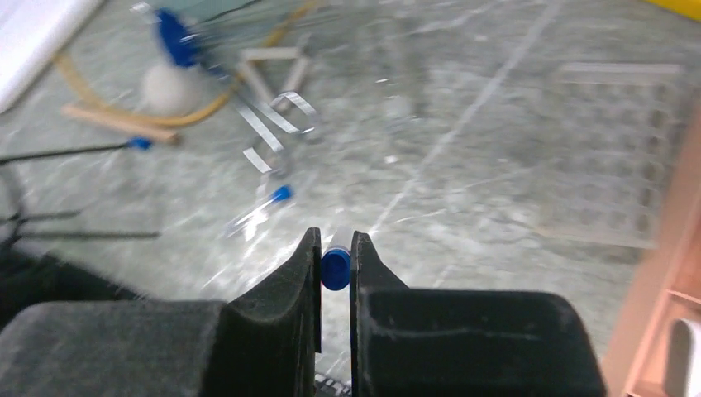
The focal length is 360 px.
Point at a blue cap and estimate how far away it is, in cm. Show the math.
Position in the image: (336, 258)
Edge pixels: (335, 249), (335, 290)
Apparent size = 290 - 249 = 41 px
True size ≈ 1.5 cm
Distance = focal length × true size / apparent size = 360 × 1.5 / 41 = 13.2 cm
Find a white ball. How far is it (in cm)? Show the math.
Position in the image: (171, 84)
Edge pixels: (142, 81), (199, 100)
Apparent size = √((199 - 142)² + (100 - 81)²) = 60 px
True size ≈ 6.3 cm
Distance = focal length × true size / apparent size = 360 × 6.3 / 60 = 37.8 cm
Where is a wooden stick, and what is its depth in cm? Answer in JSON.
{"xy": [83, 113], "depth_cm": 39.9}
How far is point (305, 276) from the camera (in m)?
0.095
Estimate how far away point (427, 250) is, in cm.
32.8
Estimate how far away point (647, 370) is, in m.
0.258
